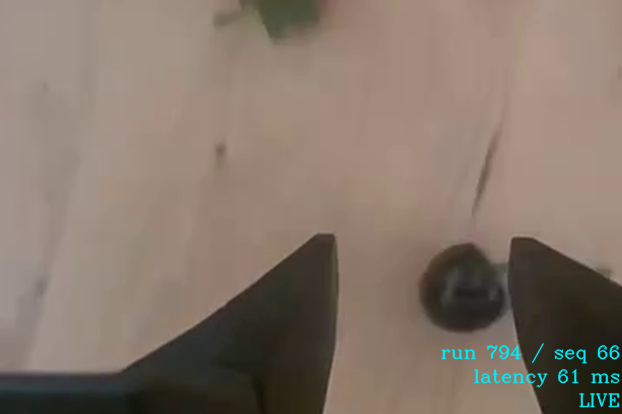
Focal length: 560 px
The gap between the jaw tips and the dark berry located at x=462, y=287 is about 0.048 m.
